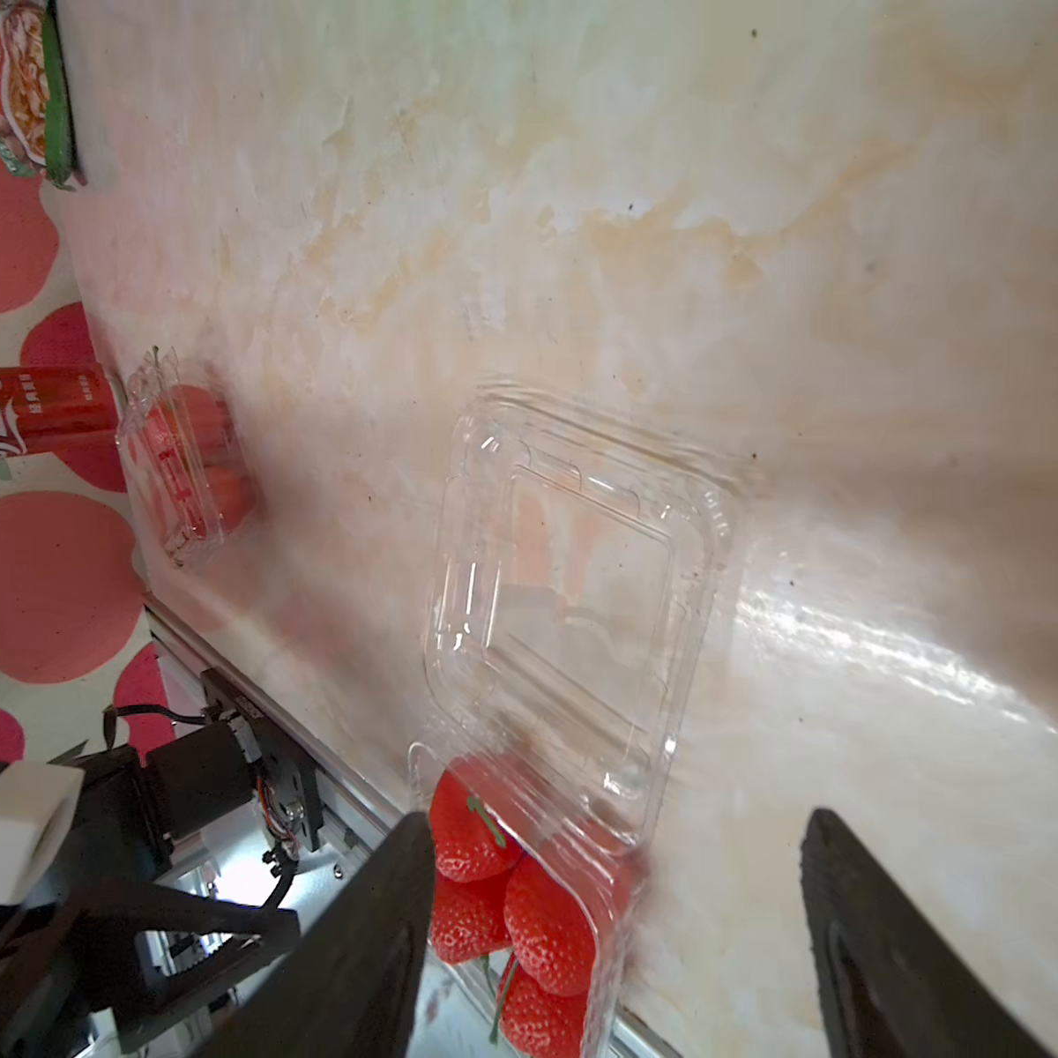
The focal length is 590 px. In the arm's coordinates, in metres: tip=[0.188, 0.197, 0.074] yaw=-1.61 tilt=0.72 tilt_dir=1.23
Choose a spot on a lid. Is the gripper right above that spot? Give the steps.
Lid: at (567, 603)
Spot straight below the gripper: (786, 684)
Offset right in the picture ~ -0.072 m
Offset up in the picture ~ 0.000 m
Picture right, in the arm's axes = (cos(yaw), sin(yaw)) = (cos(-1.61), sin(-1.61)) = (-0.039, -0.999)
Picture up, in the arm's axes = (-sin(yaw), cos(yaw)) = (0.999, -0.039)
Move = offset right * picture right + offset up * picture up = -0.072 * (-0.039, -0.999) + 0.000 * (0.999, -0.039) = (0.003, 0.072) m
Goal = tip + move = (0.188, 0.197) + (0.003, 0.072) = (0.191, 0.269) m
Length of the move = sqrt(0.003**2 + 0.072**2) = 0.072 m
Lined up (within 0.02 m)? 0.072 >= 0.02, so no
